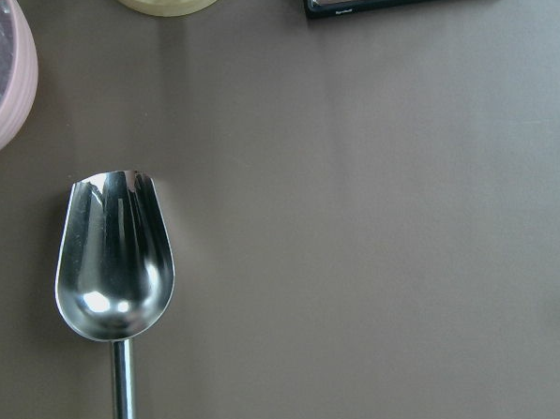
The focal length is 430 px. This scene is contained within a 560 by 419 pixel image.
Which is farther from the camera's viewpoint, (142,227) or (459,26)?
(459,26)

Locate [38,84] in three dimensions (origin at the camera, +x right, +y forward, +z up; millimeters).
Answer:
(-219, 395, 113)

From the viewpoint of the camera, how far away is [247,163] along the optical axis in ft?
1.31

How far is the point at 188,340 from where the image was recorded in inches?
15.54

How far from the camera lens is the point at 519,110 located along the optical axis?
0.41 meters

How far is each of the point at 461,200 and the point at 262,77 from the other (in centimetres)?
21.9

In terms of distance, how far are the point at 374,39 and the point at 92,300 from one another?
34.4cm

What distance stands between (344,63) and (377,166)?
4.00 inches

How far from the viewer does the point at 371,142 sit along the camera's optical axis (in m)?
0.41

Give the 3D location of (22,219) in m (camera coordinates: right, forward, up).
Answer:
(-0.232, 0.392, -0.009)

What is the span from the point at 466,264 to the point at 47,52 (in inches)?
17.08

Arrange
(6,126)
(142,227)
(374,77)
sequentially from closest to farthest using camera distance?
(6,126)
(142,227)
(374,77)

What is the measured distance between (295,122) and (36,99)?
0.778 feet

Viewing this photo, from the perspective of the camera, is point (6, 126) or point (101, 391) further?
point (101, 391)

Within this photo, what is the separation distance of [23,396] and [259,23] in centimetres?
40.0

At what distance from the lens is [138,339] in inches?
15.48

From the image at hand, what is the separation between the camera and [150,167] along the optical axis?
1.303 feet

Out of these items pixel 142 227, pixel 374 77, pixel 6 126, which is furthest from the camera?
pixel 374 77

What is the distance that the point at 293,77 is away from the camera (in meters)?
0.40

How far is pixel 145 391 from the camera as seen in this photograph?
39.2 centimetres

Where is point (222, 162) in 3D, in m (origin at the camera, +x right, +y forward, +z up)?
(-0.053, 0.399, 0.043)

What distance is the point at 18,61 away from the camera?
12.23 inches
